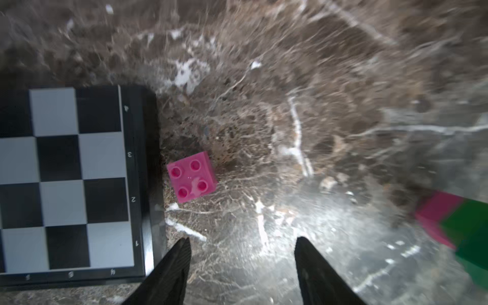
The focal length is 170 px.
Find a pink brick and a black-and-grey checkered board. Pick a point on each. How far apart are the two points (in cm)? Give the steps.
Pink brick: pixel (192, 176), depth ≈ 13.6 cm
Black-and-grey checkered board: pixel (66, 232), depth ≈ 12.8 cm
Difference in the image plane ≈ 10.0 cm
Depth difference = 13.6 - 12.8 = 0.8 cm
Total distance = sqrt(difference in the image plane^2 + depth difference^2) = sqrt(10.0^2 + 0.8^2) = 10.0 cm
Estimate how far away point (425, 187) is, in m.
0.161
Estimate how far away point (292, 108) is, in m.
0.156
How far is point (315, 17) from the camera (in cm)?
15.2
